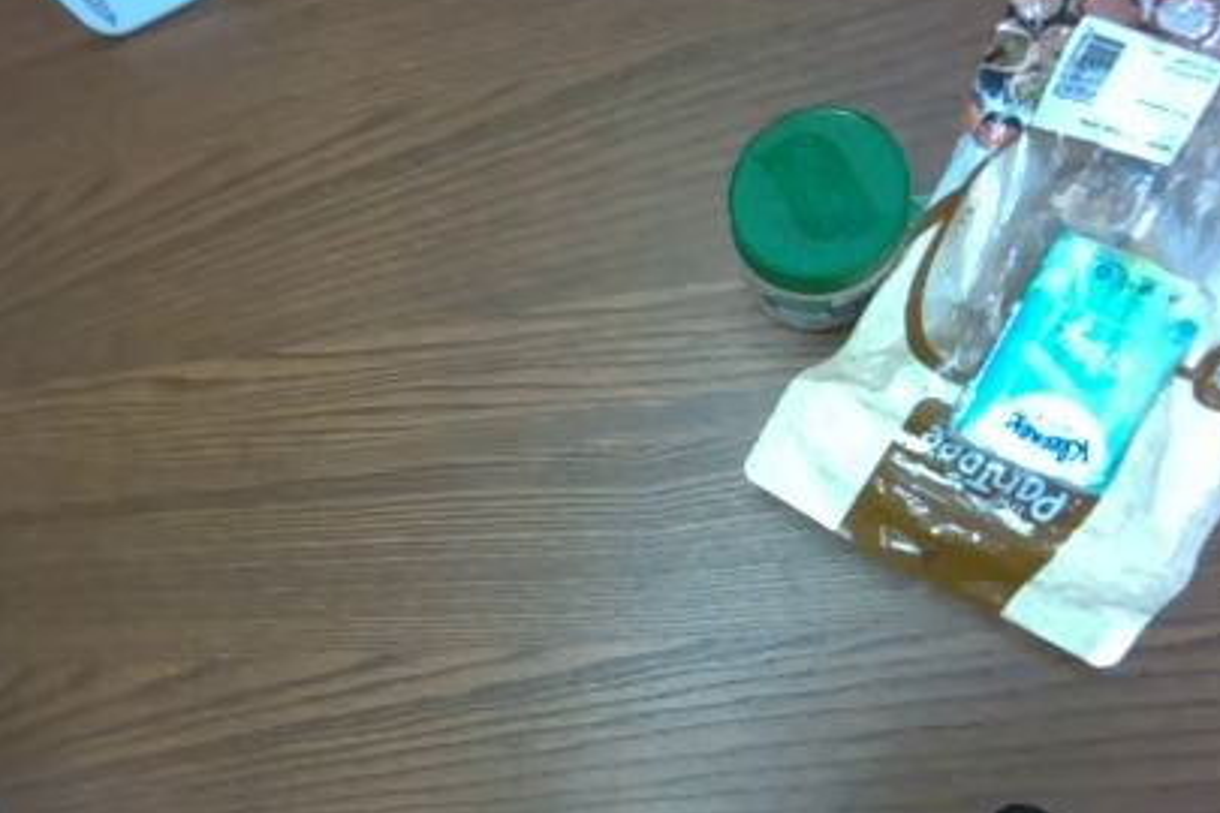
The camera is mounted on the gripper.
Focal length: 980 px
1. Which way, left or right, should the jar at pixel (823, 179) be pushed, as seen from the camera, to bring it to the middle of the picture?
Left.
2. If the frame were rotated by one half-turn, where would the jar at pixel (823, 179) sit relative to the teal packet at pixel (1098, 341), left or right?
Right.
